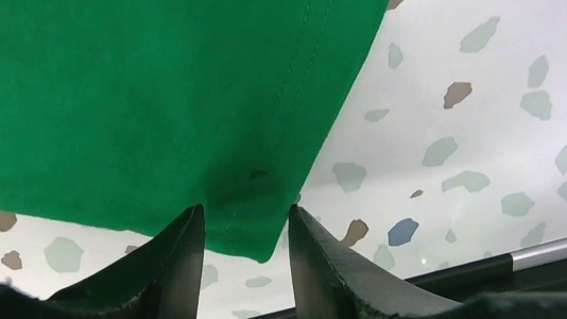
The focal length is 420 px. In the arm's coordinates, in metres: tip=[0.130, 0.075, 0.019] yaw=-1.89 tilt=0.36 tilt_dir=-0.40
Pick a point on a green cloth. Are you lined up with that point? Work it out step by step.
Green cloth: pixel (117, 66)
Where the gripper would land: (244, 194)
Gap right in the picture ≈ -0.040 m
Gap up in the picture ≈ 0.052 m
Picture right, in the arm's axes = (cos(yaw), sin(yaw)) = (cos(-1.89), sin(-1.89)) = (-0.314, -0.949)
Picture up, in the arm's axes = (-sin(yaw), cos(yaw)) = (0.949, -0.314)
Move = gap right · picture right + gap up · picture up = -0.040 · (-0.314, -0.949) + 0.052 · (0.949, -0.314) = (0.062, 0.022) m
New position = tip + move = (0.130, 0.075) + (0.062, 0.022) = (0.192, 0.097) m
Length of the move = √(0.062² + 0.022²) = 0.066 m
Lined up (within 0.02 m)? 0.066 ≥ 0.02, so no
